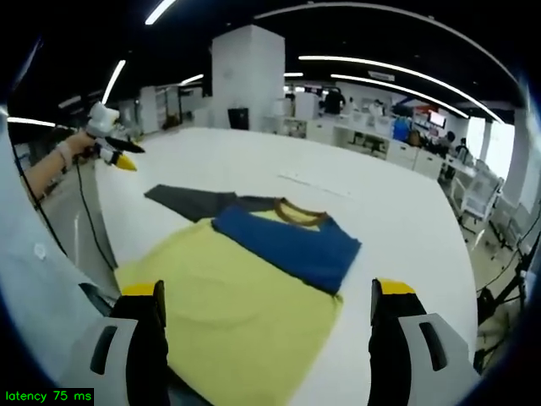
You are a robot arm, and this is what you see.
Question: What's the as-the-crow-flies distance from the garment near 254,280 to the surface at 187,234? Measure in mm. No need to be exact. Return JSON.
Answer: {"estimate_mm": 188}

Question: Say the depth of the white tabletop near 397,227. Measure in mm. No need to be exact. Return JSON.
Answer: {"estimate_mm": 389}

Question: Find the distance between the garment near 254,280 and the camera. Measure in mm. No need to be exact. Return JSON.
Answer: {"estimate_mm": 282}

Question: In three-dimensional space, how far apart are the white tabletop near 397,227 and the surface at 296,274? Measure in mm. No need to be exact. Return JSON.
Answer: {"estimate_mm": 325}

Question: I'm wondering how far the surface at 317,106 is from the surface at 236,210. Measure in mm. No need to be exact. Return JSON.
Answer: {"estimate_mm": 2567}

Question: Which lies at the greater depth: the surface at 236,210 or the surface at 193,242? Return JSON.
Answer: {"estimate": "surface at 236,210"}

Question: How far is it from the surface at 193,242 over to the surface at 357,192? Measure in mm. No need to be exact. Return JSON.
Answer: {"estimate_mm": 511}

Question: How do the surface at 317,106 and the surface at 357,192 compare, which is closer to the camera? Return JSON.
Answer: {"estimate": "surface at 357,192"}

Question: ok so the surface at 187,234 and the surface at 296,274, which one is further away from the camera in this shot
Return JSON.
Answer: {"estimate": "surface at 187,234"}

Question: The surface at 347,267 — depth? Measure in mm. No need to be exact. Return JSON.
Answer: {"estimate_mm": 289}

